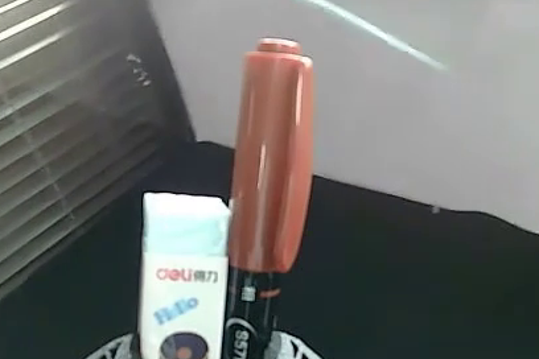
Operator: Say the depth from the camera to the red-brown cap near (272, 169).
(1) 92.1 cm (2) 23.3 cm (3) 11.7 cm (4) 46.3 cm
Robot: (3) 11.7 cm
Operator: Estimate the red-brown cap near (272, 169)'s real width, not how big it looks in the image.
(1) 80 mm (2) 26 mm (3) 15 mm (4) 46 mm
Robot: (3) 15 mm
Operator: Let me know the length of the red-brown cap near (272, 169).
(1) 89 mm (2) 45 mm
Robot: (2) 45 mm
